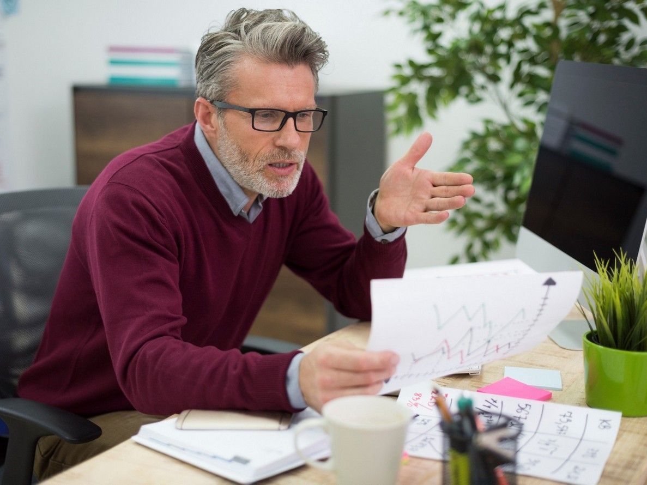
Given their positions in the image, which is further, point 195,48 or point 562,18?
point 195,48

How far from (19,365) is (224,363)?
0.66m

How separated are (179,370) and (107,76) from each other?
277cm

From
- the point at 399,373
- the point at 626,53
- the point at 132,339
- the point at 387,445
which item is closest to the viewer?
the point at 387,445

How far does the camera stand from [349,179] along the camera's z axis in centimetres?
285

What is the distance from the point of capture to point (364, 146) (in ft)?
9.48

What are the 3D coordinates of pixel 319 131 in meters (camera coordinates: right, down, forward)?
(-0.01, -0.40, 2.66)

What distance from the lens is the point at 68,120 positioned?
11.7 feet

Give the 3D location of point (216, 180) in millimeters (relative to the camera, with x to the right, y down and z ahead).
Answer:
(-199, -116, 1378)

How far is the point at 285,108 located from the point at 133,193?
300mm

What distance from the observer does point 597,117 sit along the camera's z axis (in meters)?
1.31

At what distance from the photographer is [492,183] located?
225cm

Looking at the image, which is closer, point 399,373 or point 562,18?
point 399,373

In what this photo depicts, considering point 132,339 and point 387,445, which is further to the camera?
point 132,339

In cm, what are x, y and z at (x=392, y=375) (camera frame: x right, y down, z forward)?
(8, 15, 86)

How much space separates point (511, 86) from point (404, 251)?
0.95 meters

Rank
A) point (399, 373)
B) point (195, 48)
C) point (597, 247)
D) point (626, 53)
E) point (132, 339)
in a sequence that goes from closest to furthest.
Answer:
1. point (399, 373)
2. point (132, 339)
3. point (597, 247)
4. point (626, 53)
5. point (195, 48)

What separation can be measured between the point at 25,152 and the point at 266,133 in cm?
242

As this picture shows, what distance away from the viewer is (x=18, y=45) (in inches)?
130

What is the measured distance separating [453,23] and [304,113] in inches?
53.5

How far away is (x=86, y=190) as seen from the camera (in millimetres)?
1587

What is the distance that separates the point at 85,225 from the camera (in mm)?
1321

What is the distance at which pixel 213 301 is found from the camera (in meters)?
1.40
